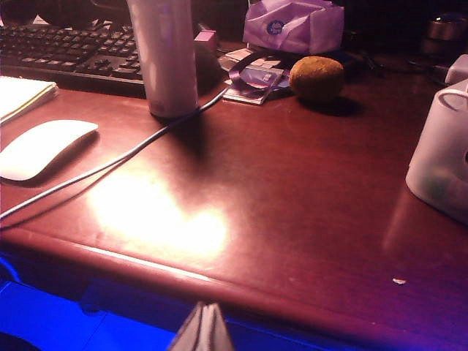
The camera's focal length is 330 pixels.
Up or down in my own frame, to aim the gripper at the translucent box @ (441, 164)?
For pointing at the translucent box @ (441, 164), the required vertical shift in the gripper's own frame is down.
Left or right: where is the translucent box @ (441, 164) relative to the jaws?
Right, judging by the image.
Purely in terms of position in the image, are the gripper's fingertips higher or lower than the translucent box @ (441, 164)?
The gripper's fingertips are lower in the image.
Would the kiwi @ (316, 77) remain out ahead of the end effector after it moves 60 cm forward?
No.
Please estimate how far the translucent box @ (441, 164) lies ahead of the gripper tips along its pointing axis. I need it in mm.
Close to 168 mm.
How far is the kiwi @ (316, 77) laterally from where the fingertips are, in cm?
10.1 cm to the right to line up with the kiwi @ (316, 77).
